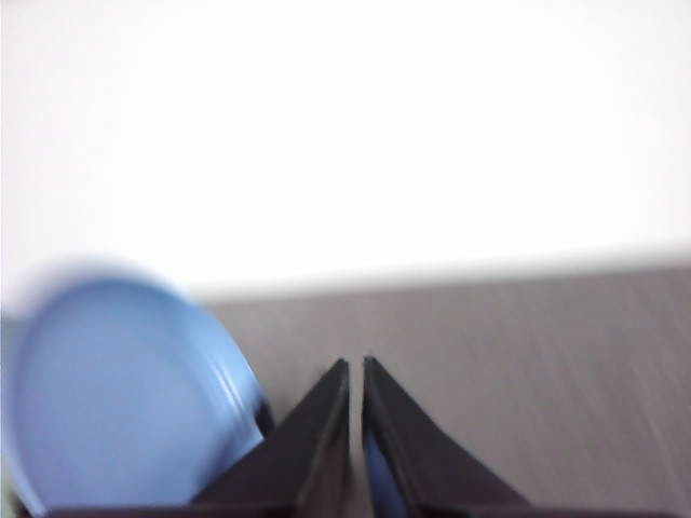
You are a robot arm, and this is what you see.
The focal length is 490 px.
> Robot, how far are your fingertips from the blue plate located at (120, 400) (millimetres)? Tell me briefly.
I estimate 244 mm.
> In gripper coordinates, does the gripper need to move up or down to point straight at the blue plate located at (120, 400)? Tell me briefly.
It's down in the gripper's frame.
